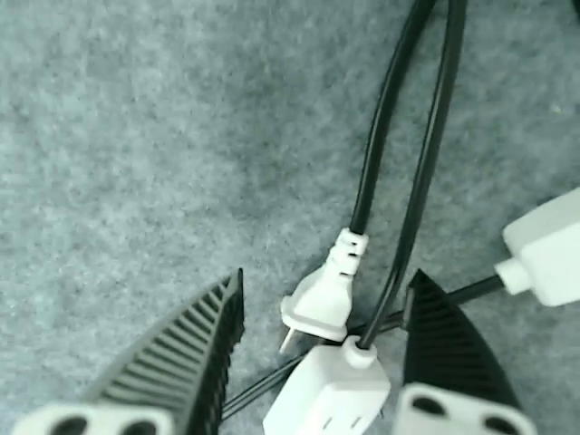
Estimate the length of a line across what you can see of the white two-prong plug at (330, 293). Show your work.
Actual span ≈ 2.0 cm
Endpoints: (297, 286), (352, 299)
Span in the image = sqrt((352 - 297)^2 + (299 - 286)^2) = 57 px
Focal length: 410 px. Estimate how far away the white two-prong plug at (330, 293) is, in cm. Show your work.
Depth = focal length * actual span / span in the image = 410 * 2.0 / 57 = 14.4 cm
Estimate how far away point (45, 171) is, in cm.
13.4
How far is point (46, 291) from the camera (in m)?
0.149
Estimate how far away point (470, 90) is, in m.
0.132
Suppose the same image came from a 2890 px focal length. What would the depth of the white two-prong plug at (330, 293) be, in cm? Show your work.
Depth = focal length * actual span / span in the image = 2890 * 2.0 / 57 = 101.4 cm
